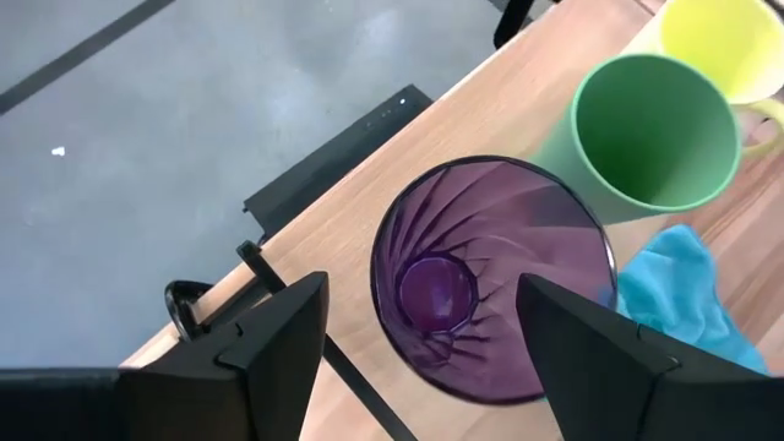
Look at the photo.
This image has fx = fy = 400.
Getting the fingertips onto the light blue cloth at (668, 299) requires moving 28.2 cm to the right, 16.4 cm down and 27.2 cm forward.
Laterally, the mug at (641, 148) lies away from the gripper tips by 14.2 cm to the right.
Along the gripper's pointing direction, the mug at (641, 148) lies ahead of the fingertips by 14.9 cm.
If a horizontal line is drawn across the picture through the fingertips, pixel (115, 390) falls below it.
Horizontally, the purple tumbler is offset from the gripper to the right.
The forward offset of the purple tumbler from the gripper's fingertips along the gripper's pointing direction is 10.0 cm.
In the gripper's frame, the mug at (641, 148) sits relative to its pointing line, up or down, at 1.6 cm up.
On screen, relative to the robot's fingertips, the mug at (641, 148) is higher.
